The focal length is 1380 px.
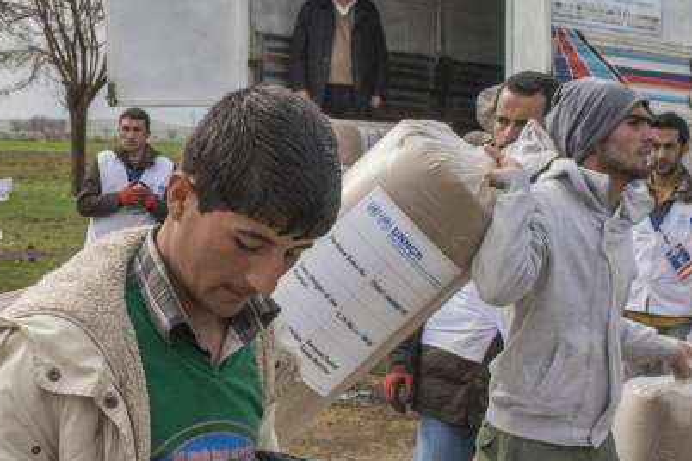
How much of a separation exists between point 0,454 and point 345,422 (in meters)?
6.96

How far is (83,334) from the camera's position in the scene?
1.64m

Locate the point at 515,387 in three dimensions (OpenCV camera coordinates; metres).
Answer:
(0.41, 0.38, 3.44)

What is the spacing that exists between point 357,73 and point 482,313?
4697 mm

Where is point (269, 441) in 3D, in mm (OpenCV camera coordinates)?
(-111, 307, 2012)

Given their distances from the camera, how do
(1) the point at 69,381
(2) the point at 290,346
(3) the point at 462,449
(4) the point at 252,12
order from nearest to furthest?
(1) the point at 69,381 → (2) the point at 290,346 → (3) the point at 462,449 → (4) the point at 252,12

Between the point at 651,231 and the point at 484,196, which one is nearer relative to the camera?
the point at 484,196

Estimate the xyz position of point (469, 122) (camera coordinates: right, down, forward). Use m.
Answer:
(0.90, -0.80, 10.50)

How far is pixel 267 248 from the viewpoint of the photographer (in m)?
1.71

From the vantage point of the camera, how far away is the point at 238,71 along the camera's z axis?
898 cm

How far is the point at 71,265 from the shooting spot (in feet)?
5.82

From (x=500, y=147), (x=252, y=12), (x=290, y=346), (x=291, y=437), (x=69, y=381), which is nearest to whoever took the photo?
(x=69, y=381)

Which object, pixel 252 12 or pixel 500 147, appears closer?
pixel 500 147

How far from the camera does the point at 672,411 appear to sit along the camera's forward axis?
3750 millimetres

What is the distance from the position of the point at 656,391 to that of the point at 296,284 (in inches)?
47.8

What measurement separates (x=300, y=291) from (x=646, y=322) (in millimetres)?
4396

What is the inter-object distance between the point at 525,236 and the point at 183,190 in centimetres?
151

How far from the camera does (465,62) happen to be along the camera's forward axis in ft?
35.1

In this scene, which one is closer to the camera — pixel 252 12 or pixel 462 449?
pixel 462 449

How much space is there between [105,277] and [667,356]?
2325 mm

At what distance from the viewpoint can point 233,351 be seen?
1.86 m

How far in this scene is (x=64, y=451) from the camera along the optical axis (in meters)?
1.63

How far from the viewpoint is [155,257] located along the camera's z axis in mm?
1778
